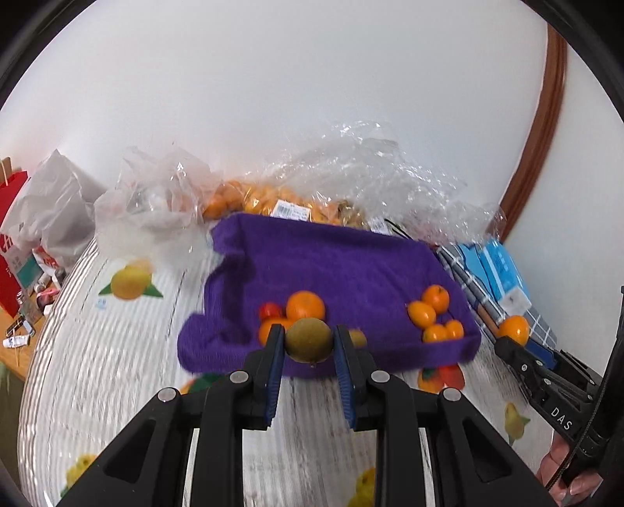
Query: Need depth of the purple towel tray at column 351, row 268 from the camera.
Result: 343 millimeters
Query: Which one is closer up, the brown-green kiwi at column 308, row 339 or the tablecloth at column 117, row 351?
Result: The brown-green kiwi
Query: How far does the purple towel tray at column 351, row 268 sit from the brown-green kiwi at column 308, row 339?
Result: 244 millimeters
Query: Give me the depth of pixel column 116, row 360.
Result: 164 millimeters
Query: Compute the norm of the vector from the tablecloth at column 117, row 351 to pixel column 280, row 109.
Result: 434 millimeters
Query: What's the range from the camera to pixel column 357, row 240?
Result: 372 millimeters
